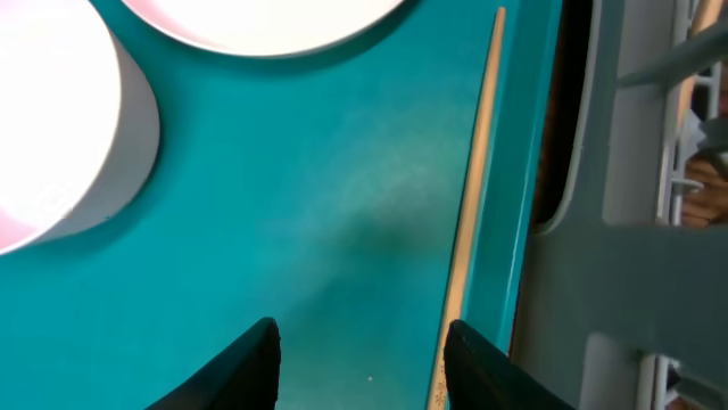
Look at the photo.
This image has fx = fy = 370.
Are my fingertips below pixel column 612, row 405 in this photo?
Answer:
No.
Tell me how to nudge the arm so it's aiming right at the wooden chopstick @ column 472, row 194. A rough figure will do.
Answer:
Move 53 mm to the right and 2 mm up.
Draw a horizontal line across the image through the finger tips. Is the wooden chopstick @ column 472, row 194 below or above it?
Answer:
The wooden chopstick @ column 472, row 194 appears above the finger tips in the image.
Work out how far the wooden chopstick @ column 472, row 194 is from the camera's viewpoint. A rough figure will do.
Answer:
The depth is 176 mm.
